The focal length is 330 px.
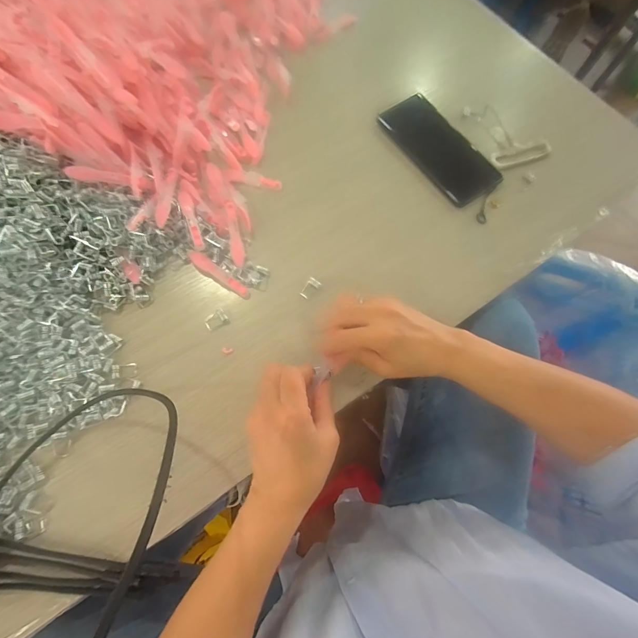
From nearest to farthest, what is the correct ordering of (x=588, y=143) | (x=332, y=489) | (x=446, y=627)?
(x=446, y=627), (x=588, y=143), (x=332, y=489)

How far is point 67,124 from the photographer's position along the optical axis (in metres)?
0.337

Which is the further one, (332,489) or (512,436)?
(332,489)

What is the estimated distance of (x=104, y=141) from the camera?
0.350 m

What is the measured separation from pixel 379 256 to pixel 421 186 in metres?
0.107

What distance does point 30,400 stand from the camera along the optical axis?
0.299 metres

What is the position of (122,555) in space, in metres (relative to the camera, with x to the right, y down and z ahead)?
(-0.167, 0.201, 0.268)

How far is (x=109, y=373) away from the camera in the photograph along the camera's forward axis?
0.315m

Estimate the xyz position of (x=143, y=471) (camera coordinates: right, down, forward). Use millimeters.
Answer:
(-161, 140, 293)

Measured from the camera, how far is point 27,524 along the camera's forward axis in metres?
0.270

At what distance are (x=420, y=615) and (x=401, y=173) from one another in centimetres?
42.7

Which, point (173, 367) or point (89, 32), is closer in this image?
point (173, 367)

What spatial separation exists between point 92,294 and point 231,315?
146mm

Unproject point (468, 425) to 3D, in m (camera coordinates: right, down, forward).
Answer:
(0.165, 0.119, 0.369)

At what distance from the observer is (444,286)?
1.225 ft

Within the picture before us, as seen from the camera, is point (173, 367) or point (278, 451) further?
point (173, 367)

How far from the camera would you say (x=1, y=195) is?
323mm

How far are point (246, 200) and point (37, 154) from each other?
0.717ft

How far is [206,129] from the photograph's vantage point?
402 mm

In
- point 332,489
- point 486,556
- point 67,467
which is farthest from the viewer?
point 332,489

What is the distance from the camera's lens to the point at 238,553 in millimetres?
233

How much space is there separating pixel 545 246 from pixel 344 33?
411 mm

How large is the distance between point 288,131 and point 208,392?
0.339 metres
